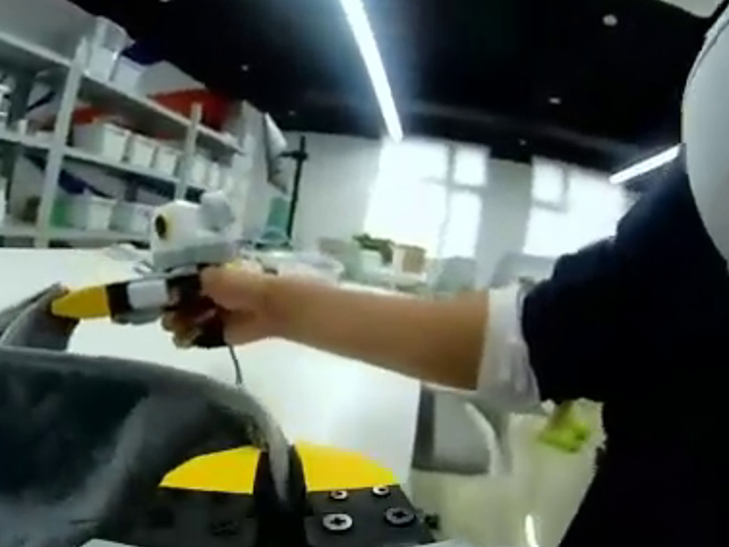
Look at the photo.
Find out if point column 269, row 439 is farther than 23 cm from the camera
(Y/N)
N
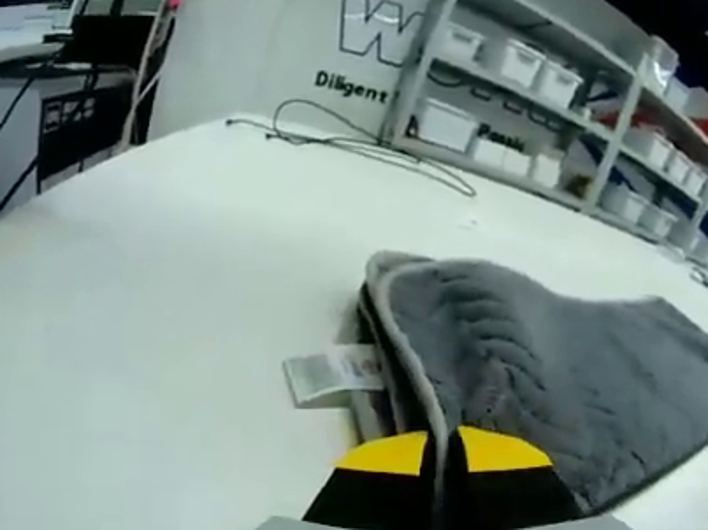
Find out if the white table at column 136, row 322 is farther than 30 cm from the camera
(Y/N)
N
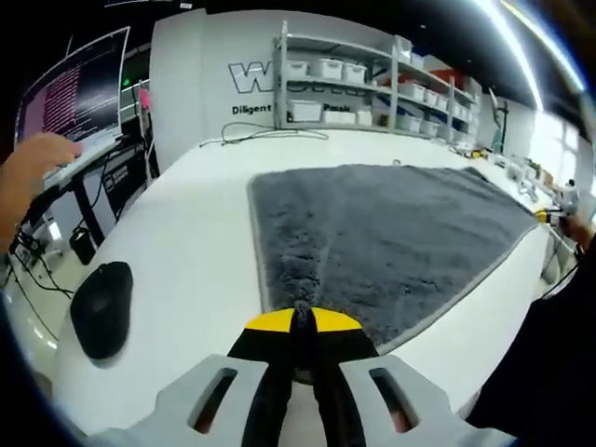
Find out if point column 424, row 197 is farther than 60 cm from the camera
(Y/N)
N
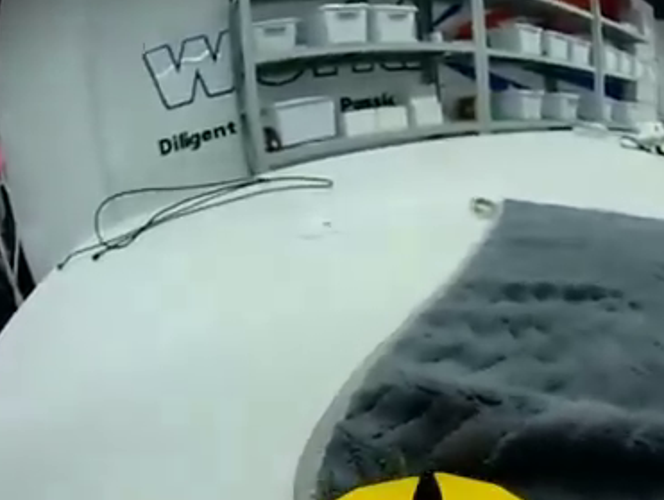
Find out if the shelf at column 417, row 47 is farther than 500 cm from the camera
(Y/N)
N
